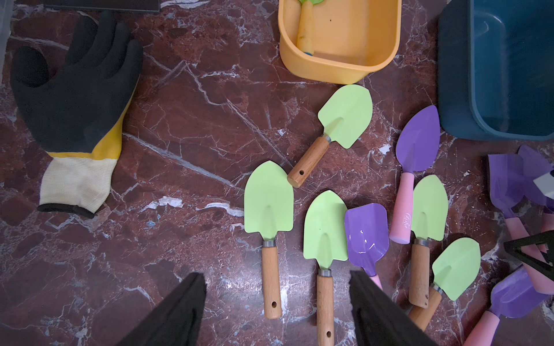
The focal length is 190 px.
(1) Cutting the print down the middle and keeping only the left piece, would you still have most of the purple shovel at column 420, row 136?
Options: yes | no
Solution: no
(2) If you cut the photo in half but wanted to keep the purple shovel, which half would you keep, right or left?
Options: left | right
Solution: right
